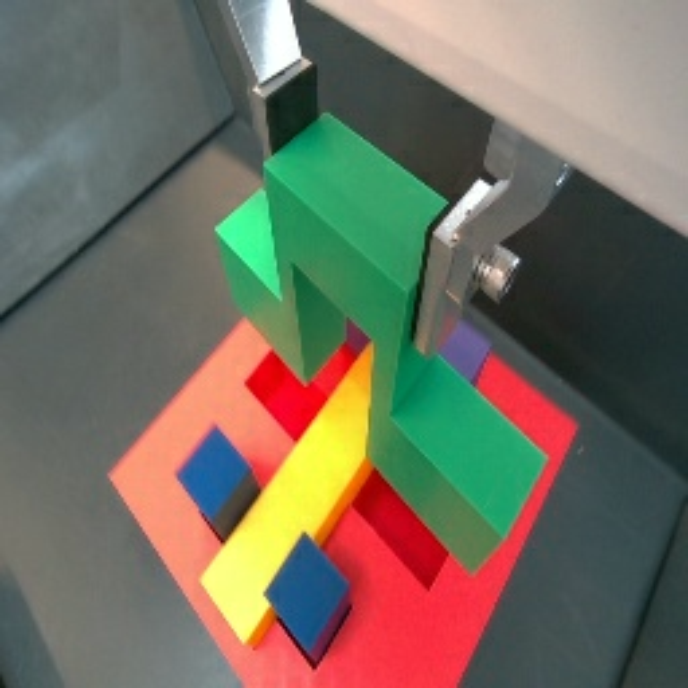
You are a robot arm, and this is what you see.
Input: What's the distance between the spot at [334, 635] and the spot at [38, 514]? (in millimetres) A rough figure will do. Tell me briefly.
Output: About 258 millimeters, straight-line.
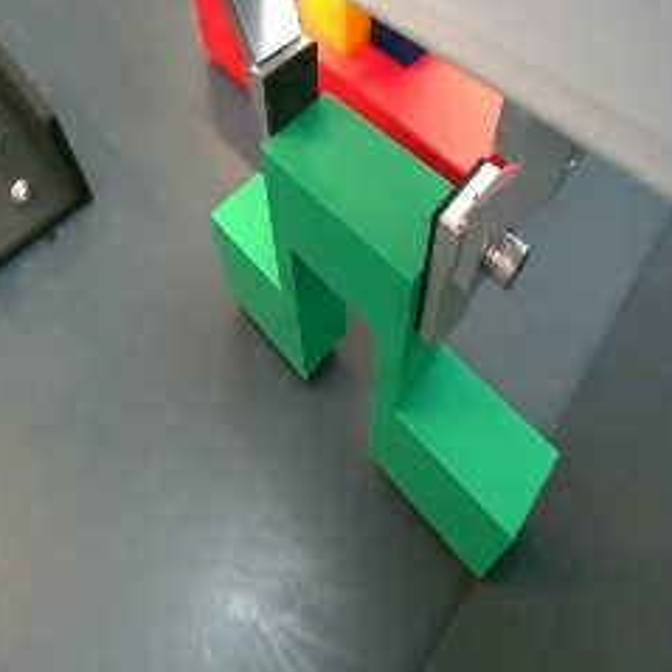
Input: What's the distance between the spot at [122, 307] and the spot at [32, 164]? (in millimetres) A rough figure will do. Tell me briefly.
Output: About 112 millimeters, straight-line.
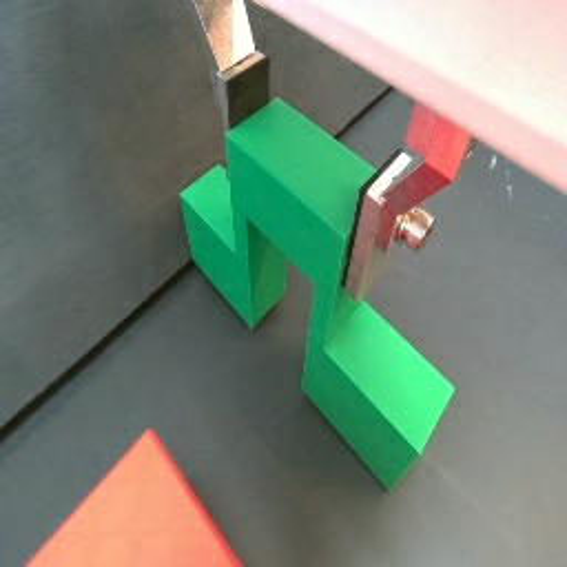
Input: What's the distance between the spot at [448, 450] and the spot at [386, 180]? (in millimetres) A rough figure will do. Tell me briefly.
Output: About 129 millimeters, straight-line.
